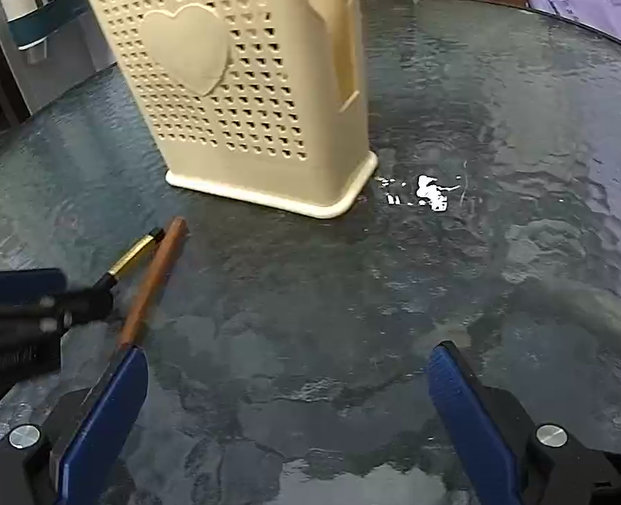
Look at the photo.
Please tell me the depth of pixel (565,11) as seen from the camera. (in inches) Format: JSON
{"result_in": 20.5}
Taking pixel (298,65) as the reference, how far behind it is pixel (147,267) in depth (inches)? Format: JSON
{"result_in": 2.3}
which of pixel (612,274) and pixel (351,127) does the camera see from farther away
Format: JSON
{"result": "pixel (351,127)"}
What's the camera depth reading for pixel (356,374) (inches)? Format: JSON
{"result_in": 6.6}
Please report the distance between the lens and pixel (368,1). (in inches) Format: JSON
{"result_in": 21.6}
How far from pixel (147,267) is pixel (298,65) (inches)? Format: JSON
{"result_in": 5.3}
